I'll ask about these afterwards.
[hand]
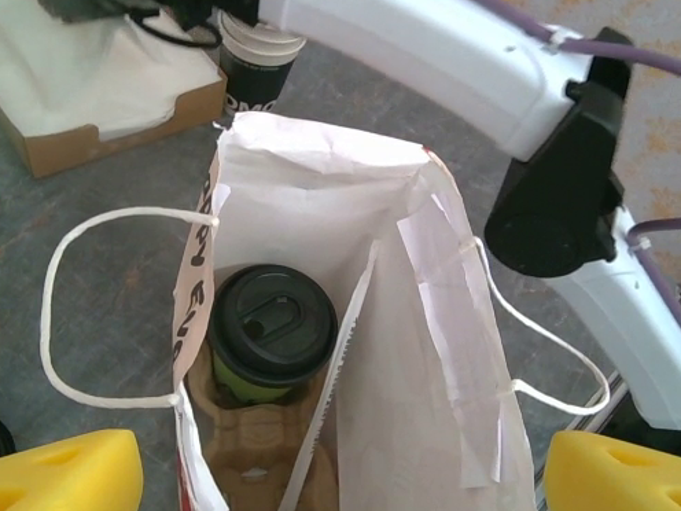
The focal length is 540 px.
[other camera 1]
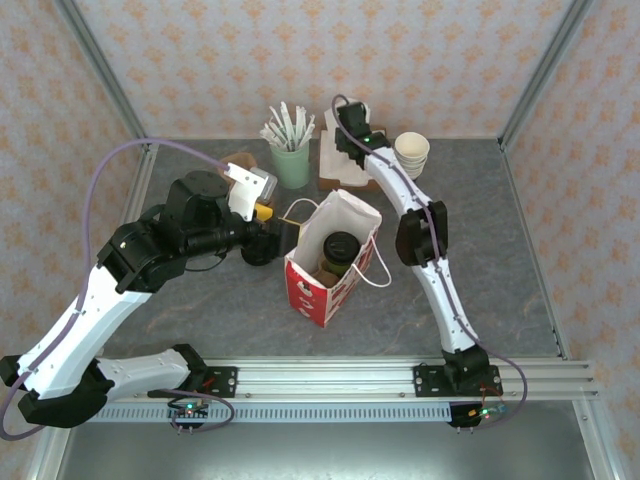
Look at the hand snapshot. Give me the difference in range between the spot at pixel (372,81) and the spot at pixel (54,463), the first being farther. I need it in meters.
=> 0.637 m
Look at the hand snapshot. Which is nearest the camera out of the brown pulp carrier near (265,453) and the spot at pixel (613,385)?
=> the brown pulp carrier near (265,453)
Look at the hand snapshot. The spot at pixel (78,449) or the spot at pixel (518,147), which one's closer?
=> the spot at pixel (78,449)
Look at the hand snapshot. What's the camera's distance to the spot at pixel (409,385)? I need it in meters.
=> 0.319 m
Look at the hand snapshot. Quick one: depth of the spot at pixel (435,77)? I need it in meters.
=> 0.299 m
